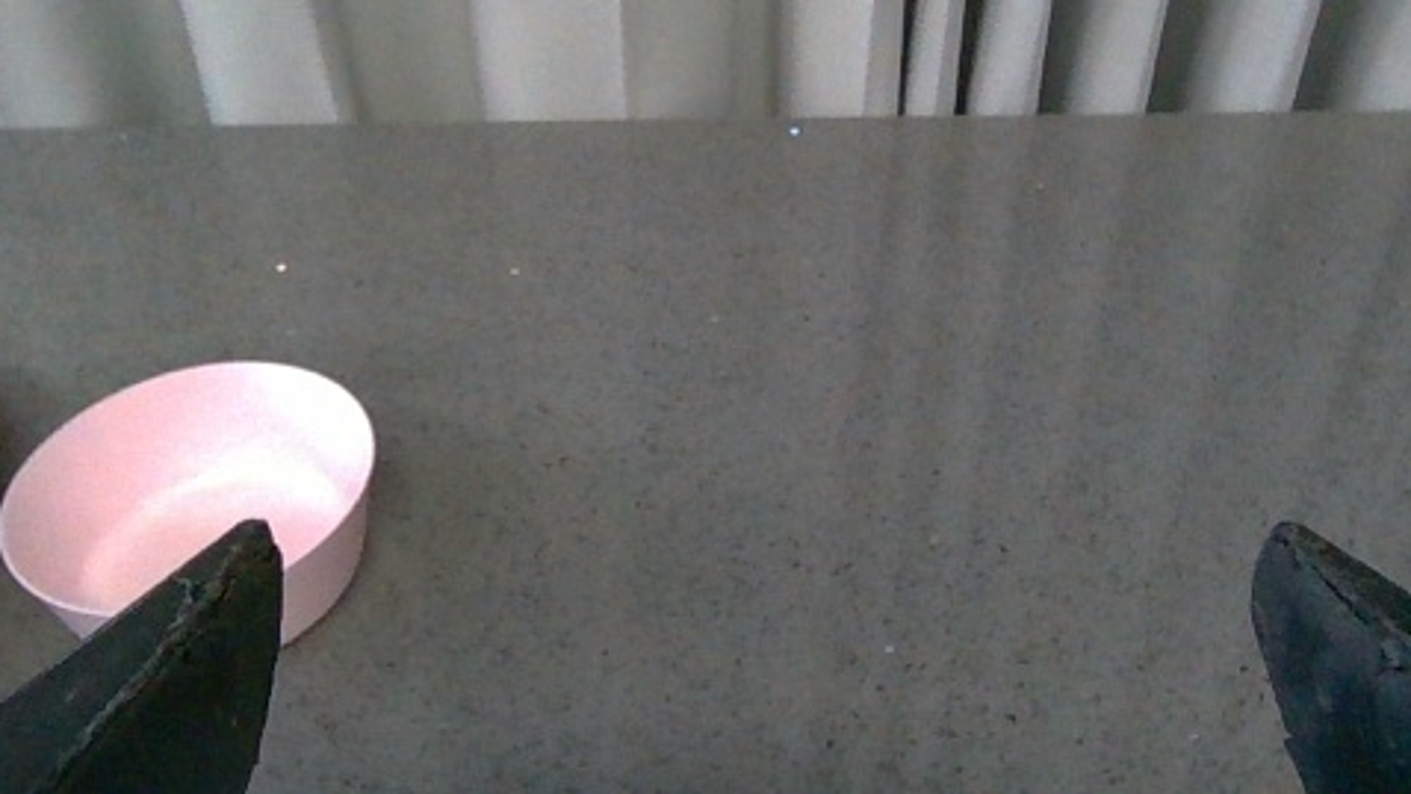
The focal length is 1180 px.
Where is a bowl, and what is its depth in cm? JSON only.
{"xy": [193, 453], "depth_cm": 44.2}
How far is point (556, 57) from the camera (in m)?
0.698
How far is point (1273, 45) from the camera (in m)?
0.690
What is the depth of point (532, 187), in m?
0.664
